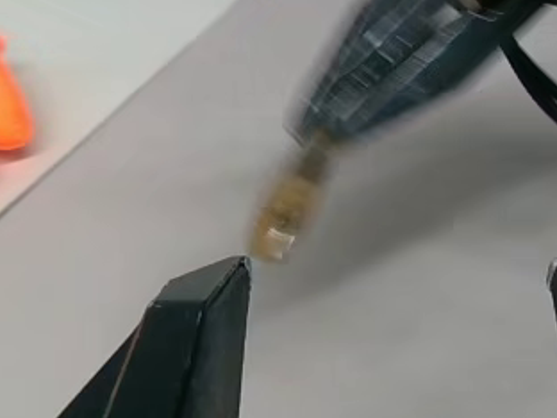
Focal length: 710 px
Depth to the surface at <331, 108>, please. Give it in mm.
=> About 159 millimeters.
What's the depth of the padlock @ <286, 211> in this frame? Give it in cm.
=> About 14.9 centimeters from the camera.
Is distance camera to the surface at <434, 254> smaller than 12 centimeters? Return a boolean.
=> false
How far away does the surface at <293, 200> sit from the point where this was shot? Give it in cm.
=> It's roughly 15.1 centimeters from the lens.
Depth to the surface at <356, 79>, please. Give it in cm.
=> I'd say 15.9 centimeters.
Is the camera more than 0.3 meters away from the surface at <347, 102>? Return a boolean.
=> false
